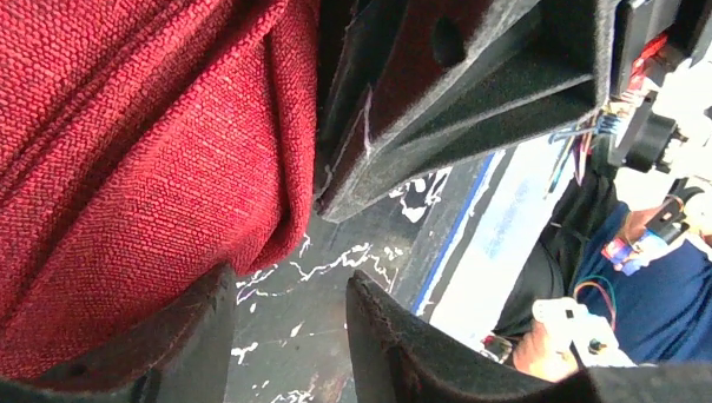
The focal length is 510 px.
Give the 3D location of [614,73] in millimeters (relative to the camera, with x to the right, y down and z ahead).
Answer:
(57, -28, 121)

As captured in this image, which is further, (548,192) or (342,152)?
(548,192)

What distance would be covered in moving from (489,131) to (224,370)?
0.094 meters

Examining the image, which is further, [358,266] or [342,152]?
[358,266]

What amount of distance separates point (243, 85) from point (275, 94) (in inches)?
0.47

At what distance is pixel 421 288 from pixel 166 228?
0.265m

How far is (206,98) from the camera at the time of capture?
0.350ft

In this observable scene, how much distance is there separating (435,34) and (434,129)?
37 millimetres

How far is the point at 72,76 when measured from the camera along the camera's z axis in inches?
3.17

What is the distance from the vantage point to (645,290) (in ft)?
3.339

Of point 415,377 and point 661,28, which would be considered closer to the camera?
point 415,377

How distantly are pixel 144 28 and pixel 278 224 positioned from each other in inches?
3.06

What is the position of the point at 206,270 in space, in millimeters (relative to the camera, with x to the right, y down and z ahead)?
(-40, 18, 132)

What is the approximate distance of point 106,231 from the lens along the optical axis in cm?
9.8

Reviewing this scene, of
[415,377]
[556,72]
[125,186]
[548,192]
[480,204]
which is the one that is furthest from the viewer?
[548,192]

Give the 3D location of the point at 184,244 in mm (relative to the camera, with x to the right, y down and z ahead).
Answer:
(-41, 10, 119)

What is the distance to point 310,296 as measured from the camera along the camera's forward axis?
212mm

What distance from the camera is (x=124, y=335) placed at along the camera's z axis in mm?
87

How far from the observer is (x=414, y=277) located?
0.329 metres

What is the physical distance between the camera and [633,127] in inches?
38.92

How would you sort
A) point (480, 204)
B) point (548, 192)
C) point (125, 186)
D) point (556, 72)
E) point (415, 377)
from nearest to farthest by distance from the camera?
point (415, 377)
point (125, 186)
point (556, 72)
point (480, 204)
point (548, 192)

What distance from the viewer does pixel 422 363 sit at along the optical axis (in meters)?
0.078
